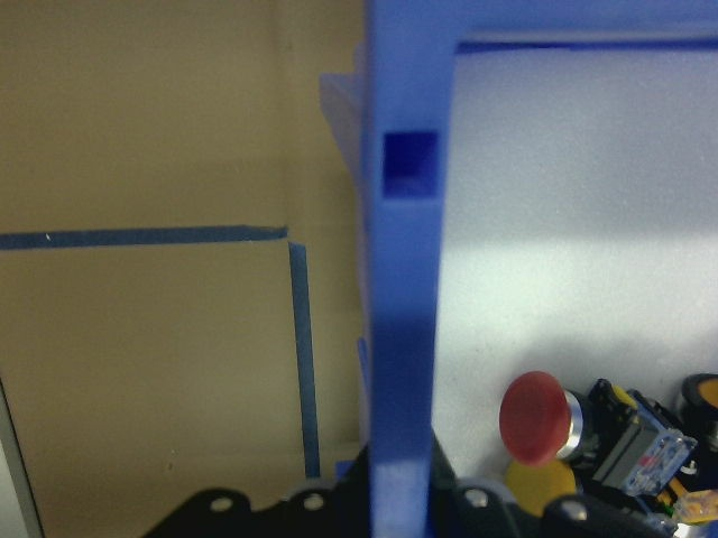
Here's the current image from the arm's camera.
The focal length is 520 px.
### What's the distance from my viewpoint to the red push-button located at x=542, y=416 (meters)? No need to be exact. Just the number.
0.20

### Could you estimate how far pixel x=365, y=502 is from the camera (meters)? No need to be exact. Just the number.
0.11

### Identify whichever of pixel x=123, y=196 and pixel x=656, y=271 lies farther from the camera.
pixel x=123, y=196

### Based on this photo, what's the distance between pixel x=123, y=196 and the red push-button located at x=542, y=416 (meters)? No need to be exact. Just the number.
0.25

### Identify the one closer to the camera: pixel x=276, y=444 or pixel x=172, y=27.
pixel x=172, y=27

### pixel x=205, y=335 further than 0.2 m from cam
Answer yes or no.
Yes.

